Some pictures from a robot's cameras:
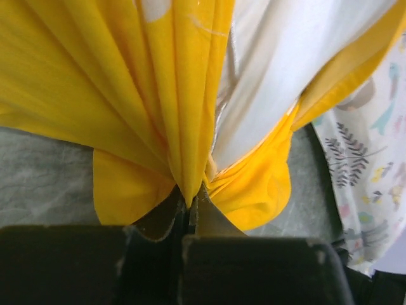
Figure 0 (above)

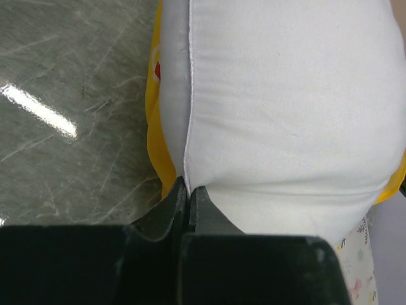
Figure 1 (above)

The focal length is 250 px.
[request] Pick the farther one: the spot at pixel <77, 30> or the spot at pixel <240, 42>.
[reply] The spot at pixel <77, 30>, it's more distant.
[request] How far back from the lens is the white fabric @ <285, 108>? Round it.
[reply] Approximately 17 cm.
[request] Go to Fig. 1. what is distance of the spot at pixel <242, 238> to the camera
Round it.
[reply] I'd estimate 3 cm.
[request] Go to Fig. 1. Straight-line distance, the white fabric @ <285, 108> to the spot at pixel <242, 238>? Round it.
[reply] It's about 15 cm.
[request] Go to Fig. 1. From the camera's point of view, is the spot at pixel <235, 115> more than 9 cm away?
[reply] yes
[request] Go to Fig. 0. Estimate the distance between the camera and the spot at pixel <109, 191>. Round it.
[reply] It's 16 cm away.
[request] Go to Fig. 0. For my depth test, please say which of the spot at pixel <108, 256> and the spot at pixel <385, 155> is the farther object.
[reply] The spot at pixel <385, 155>.
